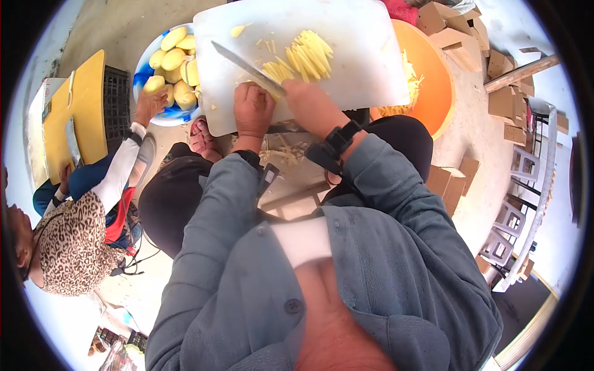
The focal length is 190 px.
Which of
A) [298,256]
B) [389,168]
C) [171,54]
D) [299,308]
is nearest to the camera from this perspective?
[299,308]

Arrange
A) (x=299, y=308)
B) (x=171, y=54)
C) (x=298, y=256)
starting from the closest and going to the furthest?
(x=299, y=308), (x=298, y=256), (x=171, y=54)

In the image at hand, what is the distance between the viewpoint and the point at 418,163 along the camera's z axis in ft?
1.050

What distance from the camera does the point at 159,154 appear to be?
632mm

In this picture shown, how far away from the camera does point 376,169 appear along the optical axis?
280mm

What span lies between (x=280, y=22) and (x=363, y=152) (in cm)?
37.6

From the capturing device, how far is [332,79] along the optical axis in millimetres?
406

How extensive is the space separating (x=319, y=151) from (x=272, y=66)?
23.0cm

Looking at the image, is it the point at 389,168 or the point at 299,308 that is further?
the point at 389,168

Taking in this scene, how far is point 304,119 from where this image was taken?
304 mm

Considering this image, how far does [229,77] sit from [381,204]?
41.5cm

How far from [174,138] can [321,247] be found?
716mm

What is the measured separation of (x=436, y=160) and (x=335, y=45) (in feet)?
2.996

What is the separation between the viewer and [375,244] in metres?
0.184

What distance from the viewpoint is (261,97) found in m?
0.381

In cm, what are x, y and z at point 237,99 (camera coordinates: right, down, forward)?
(-11.6, -16.4, 35.0)

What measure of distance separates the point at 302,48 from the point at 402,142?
303 mm

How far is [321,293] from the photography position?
0.164m

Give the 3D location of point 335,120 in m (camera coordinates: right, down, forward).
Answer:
(0.065, -0.095, 0.287)

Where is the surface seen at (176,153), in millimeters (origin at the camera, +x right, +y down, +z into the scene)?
(-308, -71, 426)

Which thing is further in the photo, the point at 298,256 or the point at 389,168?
the point at 389,168

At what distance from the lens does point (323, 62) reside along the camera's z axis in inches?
14.86
